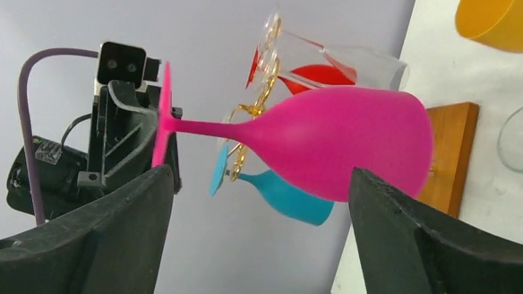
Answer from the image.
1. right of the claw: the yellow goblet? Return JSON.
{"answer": true}
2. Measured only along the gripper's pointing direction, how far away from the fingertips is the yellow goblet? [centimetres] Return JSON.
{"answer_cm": 22.5}
